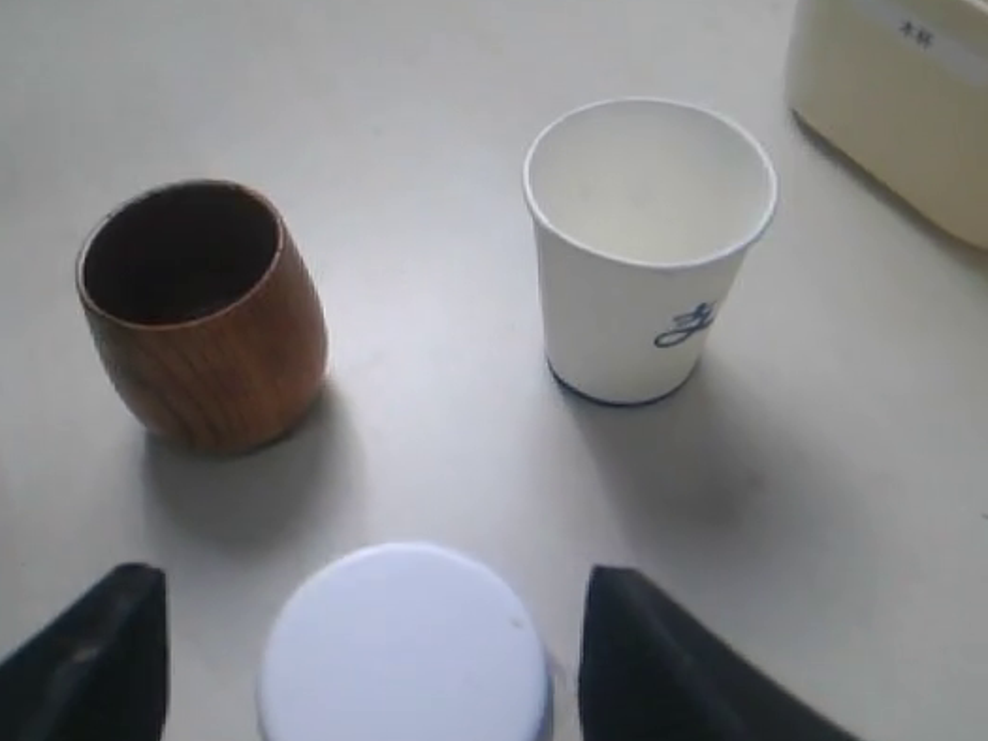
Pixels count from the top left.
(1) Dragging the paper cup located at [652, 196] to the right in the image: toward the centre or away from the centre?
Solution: Away from the centre.
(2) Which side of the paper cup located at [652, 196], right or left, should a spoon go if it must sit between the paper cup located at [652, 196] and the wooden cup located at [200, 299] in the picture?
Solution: Left.
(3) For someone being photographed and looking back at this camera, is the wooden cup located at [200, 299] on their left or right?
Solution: Right.
